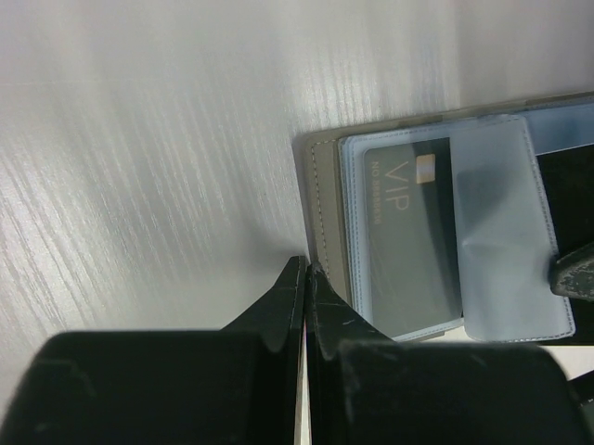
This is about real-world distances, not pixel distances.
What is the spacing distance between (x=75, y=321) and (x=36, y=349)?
0.69 inches

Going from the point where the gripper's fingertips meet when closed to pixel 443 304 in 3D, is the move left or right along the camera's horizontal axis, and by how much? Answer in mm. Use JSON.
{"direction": "right", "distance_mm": 64}

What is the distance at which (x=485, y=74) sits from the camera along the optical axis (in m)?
0.151

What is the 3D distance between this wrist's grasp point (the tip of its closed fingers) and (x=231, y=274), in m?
0.029

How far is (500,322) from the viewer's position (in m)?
0.145

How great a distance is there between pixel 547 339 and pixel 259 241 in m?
0.119

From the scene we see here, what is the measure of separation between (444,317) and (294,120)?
11.3 centimetres

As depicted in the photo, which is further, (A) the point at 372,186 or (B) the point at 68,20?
(A) the point at 372,186

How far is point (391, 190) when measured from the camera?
145 mm

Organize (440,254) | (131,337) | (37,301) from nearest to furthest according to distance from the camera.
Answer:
(131,337), (37,301), (440,254)

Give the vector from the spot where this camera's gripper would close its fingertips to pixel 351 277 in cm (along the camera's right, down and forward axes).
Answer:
(2.0, 0.4, 0.3)

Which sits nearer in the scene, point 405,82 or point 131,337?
point 131,337

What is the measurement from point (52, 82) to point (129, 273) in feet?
0.224

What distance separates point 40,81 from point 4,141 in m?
0.022

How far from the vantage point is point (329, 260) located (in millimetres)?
149

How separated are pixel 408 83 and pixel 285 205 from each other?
0.226 feet

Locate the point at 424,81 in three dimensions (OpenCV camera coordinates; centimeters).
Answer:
(4.9, -5.7, 14.5)

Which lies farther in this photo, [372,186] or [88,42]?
[372,186]

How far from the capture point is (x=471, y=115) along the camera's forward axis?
15.2cm

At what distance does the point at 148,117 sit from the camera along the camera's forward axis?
0.122 meters

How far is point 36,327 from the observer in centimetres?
13.1

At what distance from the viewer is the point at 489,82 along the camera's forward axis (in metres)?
0.153

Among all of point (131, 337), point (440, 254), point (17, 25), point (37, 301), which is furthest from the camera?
point (440, 254)

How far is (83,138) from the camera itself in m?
0.119

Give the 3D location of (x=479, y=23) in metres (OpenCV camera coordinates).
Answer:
(0.072, -0.081, 0.145)

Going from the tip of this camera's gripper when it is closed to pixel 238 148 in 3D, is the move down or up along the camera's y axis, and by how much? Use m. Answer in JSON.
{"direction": "up", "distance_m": 0.046}

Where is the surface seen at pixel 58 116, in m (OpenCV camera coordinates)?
(-0.078, -0.034, 0.115)
